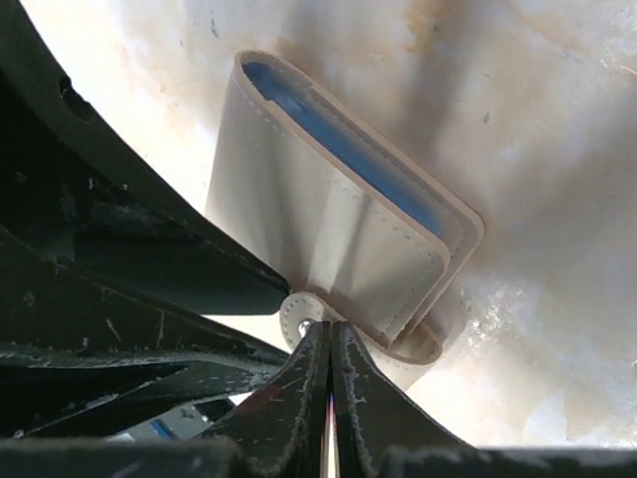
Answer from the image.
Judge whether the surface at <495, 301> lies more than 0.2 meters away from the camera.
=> no
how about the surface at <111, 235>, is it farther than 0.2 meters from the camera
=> no
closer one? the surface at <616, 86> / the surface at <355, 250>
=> the surface at <616, 86>
